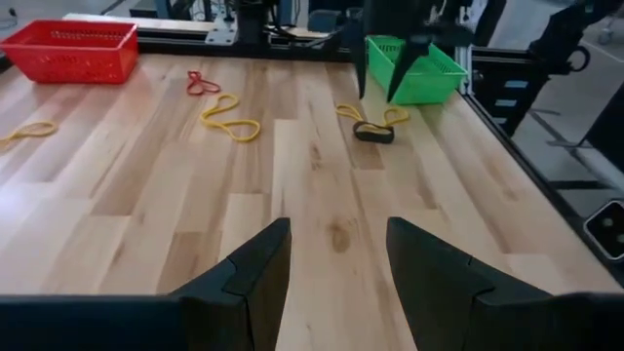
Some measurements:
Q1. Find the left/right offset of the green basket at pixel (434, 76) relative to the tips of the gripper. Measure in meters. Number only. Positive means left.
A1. -0.17

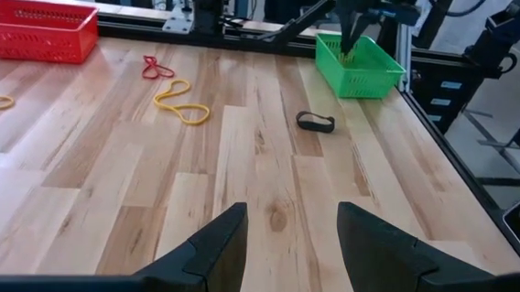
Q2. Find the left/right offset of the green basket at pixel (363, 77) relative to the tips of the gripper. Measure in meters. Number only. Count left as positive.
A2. -0.14

